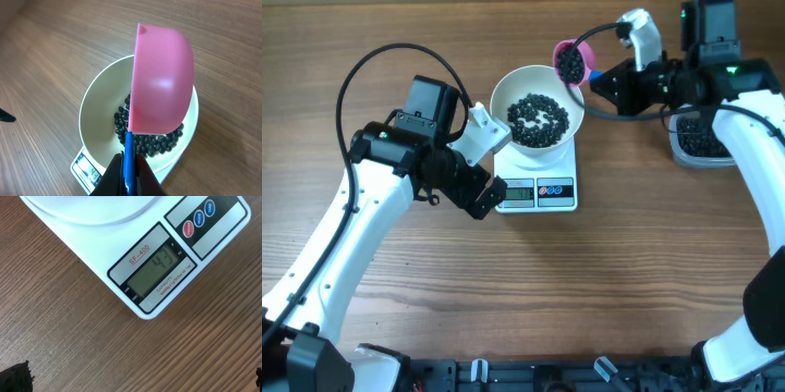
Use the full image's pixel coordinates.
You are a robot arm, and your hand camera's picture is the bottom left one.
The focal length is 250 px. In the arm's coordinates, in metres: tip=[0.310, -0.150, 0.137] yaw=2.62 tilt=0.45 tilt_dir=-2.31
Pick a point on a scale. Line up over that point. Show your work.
Scale: at (158, 268)
Going straight down, the gripper lands at: (134, 323)
Offset right in the picture: about 0.022 m
Offset up in the picture: about 0.053 m
Picture right, in the arm's axes = (cos(yaw), sin(yaw)) = (cos(2.62), sin(2.62)) = (-0.867, 0.498)
Picture up, in the arm's axes = (-sin(yaw), cos(yaw)) = (-0.498, -0.867)
Move = offset right * picture right + offset up * picture up = 0.022 * (-0.867, 0.498) + 0.053 * (-0.498, -0.867) = (-0.045, -0.035) m
Target = tip + move = (0.310, -0.150) + (-0.045, -0.035) = (0.265, -0.185) m
Length of the move = sqrt((-0.045)^2 + (-0.035)^2) = 0.057 m
Lined up already (within 0.02 m)? 0.057 >= 0.02, so no
